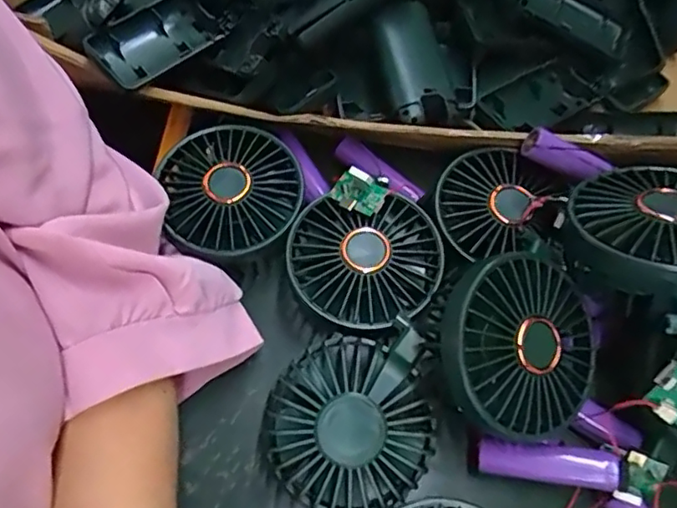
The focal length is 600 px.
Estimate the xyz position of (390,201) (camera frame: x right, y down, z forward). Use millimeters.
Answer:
(31, -31, 356)

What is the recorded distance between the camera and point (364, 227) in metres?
0.336

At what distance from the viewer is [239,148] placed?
0.369 meters

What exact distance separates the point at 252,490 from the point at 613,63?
0.356 metres

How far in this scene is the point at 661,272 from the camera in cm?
26.1

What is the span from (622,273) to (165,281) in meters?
0.214

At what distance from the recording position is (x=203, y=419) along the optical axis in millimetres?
333

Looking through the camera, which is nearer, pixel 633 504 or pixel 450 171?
pixel 633 504

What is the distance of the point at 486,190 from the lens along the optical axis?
1.159ft

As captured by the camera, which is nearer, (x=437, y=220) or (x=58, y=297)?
(x=58, y=297)

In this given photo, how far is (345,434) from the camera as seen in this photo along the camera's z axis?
0.933 feet

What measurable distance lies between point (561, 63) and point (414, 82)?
0.119 metres

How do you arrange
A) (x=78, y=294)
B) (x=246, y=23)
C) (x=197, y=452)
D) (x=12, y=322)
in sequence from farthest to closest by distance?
(x=246, y=23) → (x=197, y=452) → (x=78, y=294) → (x=12, y=322)

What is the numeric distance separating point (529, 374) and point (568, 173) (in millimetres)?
130

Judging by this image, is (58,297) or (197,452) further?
(197,452)

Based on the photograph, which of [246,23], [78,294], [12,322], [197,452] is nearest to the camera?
[12,322]

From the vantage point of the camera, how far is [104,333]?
0.912 ft

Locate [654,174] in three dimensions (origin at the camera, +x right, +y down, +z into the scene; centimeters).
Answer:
(16.3, -4.1, 31.0)

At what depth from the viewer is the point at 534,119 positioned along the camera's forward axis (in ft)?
1.260

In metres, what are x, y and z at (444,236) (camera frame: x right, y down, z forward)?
(0.060, -0.010, 0.342)

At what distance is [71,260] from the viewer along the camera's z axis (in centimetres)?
26.9

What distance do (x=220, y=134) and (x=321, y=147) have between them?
0.072 metres

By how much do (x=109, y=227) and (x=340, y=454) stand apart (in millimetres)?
153
